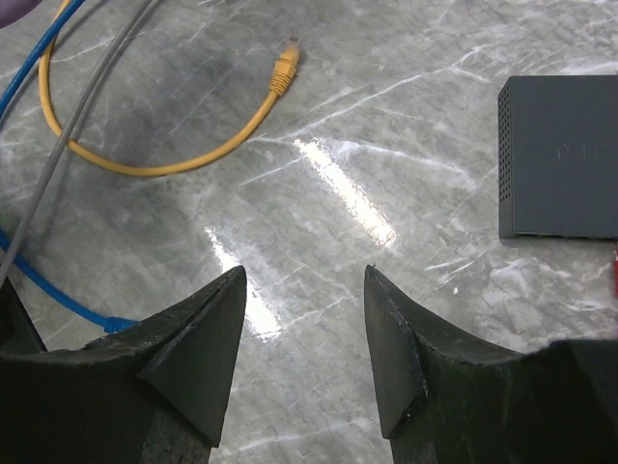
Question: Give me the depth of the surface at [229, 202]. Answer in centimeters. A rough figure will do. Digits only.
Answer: 27

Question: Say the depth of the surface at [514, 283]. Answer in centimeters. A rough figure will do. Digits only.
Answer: 24

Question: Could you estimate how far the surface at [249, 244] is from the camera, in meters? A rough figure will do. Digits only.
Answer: 0.27

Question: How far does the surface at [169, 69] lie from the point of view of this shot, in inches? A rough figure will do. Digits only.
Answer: 12

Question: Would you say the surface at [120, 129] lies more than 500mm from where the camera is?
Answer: no

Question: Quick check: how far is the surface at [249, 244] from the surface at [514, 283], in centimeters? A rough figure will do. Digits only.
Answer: 18

